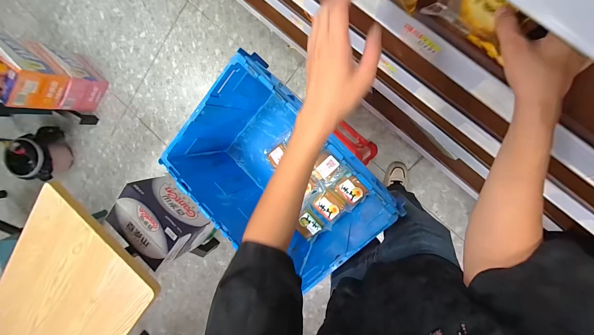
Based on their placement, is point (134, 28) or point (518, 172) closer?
point (518, 172)

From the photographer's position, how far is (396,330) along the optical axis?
0.34m

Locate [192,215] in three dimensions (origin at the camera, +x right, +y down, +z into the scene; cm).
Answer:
(-54.6, 25.3, 130.8)

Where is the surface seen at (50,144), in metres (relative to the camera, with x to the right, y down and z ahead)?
(-1.729, -0.163, 1.757)

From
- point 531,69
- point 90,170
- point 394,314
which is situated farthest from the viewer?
point 90,170

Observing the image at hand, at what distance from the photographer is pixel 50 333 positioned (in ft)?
3.63

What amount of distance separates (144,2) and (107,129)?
3.019 feet

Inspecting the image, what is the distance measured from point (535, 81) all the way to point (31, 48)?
2.39 metres

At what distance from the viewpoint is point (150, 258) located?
3.905ft

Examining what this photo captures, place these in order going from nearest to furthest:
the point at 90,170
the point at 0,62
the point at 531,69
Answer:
the point at 531,69 < the point at 0,62 < the point at 90,170

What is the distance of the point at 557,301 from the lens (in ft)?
0.83

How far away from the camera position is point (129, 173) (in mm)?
1769

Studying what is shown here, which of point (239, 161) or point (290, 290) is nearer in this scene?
point (290, 290)

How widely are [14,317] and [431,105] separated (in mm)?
1776

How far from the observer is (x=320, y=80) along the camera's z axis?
0.29m

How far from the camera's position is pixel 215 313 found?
0.32 metres

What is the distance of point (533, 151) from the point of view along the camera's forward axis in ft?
0.95

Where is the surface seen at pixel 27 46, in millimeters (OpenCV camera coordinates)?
(-1653, -739, 1531)

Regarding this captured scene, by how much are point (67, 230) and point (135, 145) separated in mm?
983

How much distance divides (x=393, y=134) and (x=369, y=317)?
1047 millimetres

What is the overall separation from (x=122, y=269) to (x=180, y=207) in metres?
0.43

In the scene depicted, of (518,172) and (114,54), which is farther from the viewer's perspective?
(114,54)

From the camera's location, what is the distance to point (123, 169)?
1779 mm
